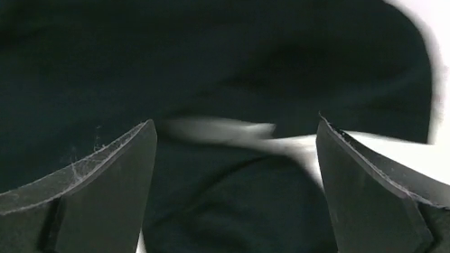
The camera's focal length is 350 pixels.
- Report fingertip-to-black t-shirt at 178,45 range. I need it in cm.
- 12.8 centimetres.
